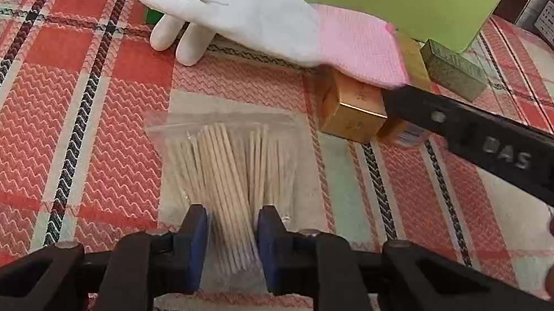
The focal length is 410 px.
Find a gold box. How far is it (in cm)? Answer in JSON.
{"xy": [352, 109], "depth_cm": 21.2}
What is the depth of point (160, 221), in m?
0.166
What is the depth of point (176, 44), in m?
0.242
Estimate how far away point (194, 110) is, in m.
0.213
